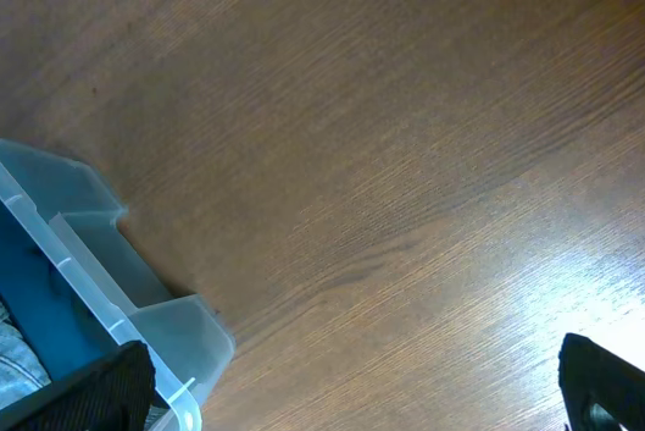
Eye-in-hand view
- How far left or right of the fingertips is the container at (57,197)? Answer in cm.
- left 20.4 centimetres
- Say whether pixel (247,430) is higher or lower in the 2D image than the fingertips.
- lower
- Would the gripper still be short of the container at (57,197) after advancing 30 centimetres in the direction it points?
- no
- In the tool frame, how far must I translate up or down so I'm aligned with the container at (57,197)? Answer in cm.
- down 3.2 centimetres
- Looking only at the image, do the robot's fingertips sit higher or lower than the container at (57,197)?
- lower
